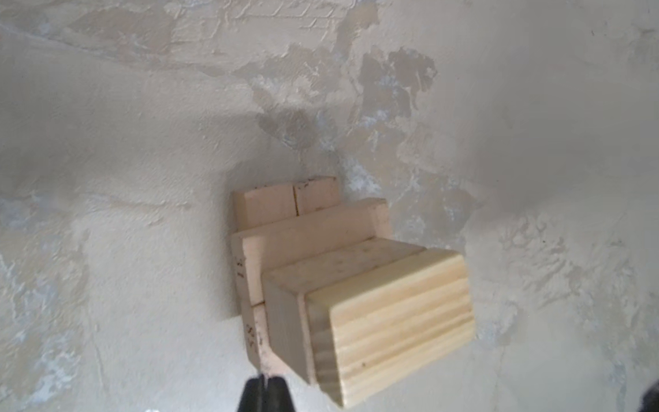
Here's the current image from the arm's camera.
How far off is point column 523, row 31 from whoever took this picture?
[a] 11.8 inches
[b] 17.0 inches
a
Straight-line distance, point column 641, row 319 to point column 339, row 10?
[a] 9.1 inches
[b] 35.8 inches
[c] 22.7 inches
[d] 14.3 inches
d
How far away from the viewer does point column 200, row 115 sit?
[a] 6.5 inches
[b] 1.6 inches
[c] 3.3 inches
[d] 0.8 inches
a
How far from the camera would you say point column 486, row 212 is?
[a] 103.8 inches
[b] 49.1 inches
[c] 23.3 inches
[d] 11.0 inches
d
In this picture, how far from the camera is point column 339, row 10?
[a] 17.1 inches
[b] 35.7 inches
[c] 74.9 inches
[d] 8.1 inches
d
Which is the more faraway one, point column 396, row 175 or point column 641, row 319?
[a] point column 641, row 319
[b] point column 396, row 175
a
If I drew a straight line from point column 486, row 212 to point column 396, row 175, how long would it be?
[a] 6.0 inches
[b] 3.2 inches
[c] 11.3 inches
b
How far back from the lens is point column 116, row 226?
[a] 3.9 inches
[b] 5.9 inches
b
